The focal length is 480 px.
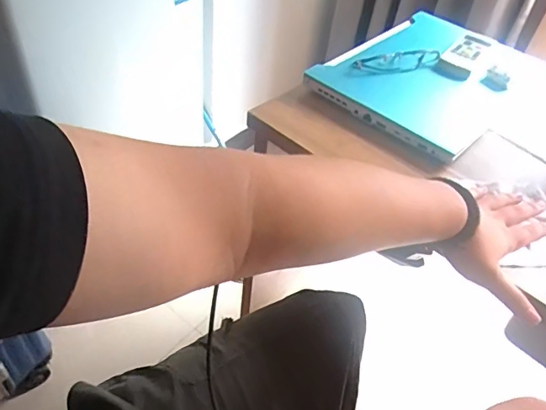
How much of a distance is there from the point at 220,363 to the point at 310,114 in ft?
1.23

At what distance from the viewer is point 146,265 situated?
25.5 centimetres

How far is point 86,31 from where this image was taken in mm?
1106

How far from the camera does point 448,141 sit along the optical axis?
0.70m

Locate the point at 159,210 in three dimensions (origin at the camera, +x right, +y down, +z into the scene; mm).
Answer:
(-58, 3, 247)

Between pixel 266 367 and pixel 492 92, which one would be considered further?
pixel 492 92

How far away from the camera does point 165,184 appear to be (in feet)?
0.83

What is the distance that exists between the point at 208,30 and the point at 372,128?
795 millimetres

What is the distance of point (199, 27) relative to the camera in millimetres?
1228

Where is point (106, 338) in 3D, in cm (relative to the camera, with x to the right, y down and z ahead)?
(-41.7, 33.5, 120.0)

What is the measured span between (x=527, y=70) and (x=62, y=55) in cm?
98.9

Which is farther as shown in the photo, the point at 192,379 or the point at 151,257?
the point at 192,379

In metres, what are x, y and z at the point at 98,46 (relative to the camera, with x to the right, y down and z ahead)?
(-0.444, -0.403, 1.235)

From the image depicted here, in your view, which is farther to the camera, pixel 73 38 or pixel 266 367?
pixel 73 38

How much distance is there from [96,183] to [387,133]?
1.659 feet

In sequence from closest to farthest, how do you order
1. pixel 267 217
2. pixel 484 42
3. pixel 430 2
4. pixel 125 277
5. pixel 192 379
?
pixel 125 277
pixel 267 217
pixel 192 379
pixel 484 42
pixel 430 2

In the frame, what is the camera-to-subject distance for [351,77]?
0.72 meters

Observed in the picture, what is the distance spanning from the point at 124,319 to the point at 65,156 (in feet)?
3.49

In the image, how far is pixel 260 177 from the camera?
287mm

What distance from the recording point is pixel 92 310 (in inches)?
9.96

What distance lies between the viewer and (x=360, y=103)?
0.70 meters

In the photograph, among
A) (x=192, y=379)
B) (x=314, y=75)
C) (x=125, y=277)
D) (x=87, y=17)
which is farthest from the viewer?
(x=87, y=17)

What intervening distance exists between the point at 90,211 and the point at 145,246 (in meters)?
0.04
